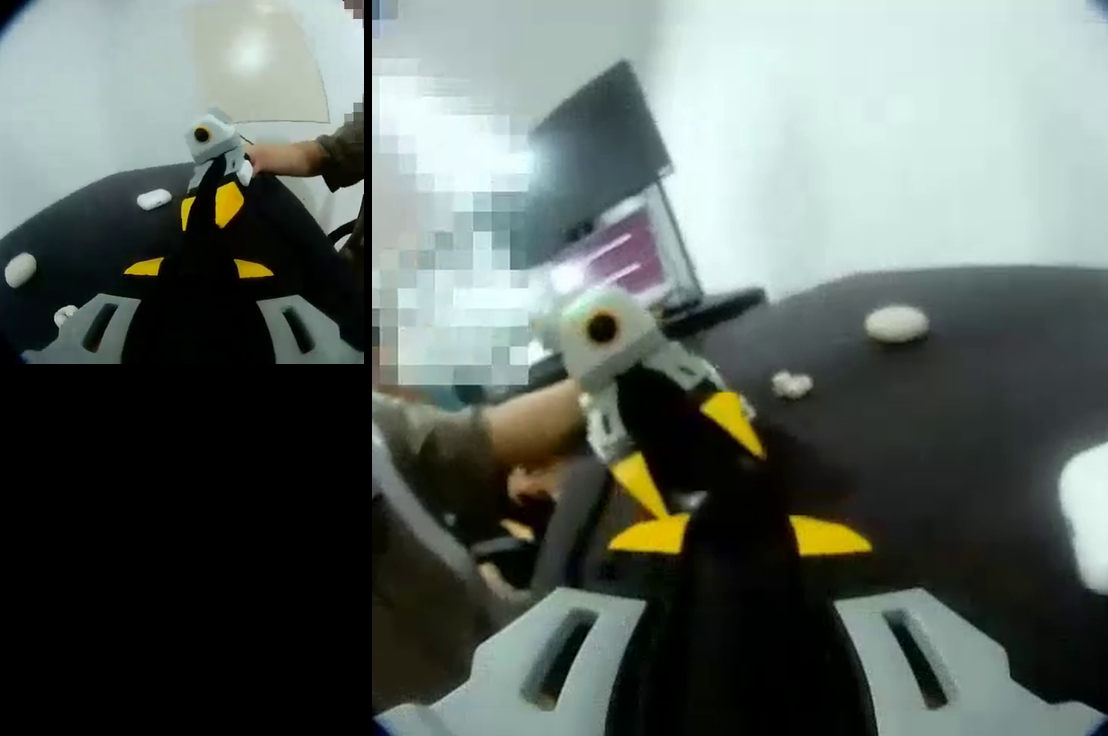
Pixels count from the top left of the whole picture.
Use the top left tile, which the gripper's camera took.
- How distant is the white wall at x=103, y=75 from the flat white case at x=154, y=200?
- 80.1 cm
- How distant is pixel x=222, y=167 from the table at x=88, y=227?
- 23.4 cm
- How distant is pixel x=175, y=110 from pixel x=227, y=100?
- 22.2 cm
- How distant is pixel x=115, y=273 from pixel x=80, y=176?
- 58.4 cm
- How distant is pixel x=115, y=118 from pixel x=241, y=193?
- 74.5 cm
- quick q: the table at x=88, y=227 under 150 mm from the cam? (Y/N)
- N
